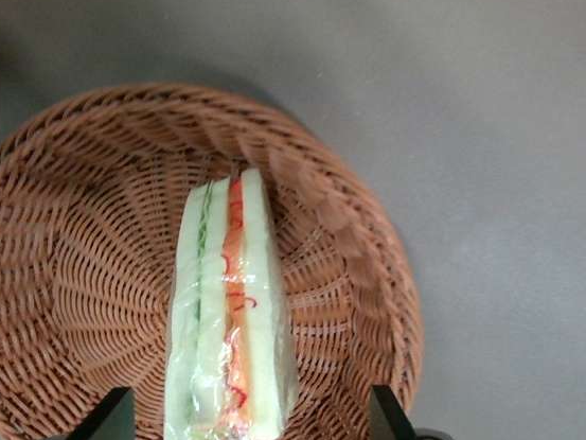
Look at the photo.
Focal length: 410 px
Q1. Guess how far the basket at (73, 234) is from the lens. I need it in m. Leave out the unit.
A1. 0.282

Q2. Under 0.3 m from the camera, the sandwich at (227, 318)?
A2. Yes

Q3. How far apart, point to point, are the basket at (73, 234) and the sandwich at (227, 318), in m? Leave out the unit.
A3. 0.155

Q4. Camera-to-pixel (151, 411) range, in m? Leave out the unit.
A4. 0.304

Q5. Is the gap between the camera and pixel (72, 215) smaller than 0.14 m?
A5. No

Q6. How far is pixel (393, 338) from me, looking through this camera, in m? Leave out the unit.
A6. 0.227

